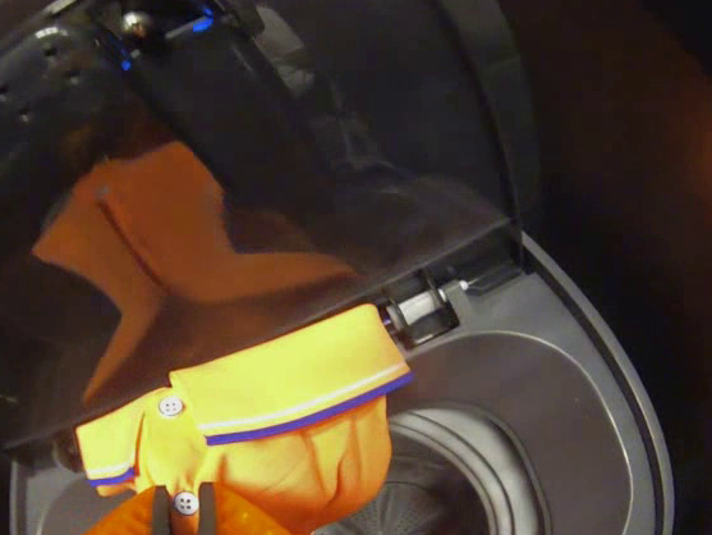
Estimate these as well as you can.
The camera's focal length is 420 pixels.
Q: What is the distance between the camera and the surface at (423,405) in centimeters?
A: 24.7
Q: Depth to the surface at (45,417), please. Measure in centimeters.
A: 19.1
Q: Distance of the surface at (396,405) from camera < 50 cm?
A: Yes
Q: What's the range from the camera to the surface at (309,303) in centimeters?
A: 20.8
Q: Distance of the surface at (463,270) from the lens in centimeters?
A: 22.8
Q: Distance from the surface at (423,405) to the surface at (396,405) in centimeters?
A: 1.7
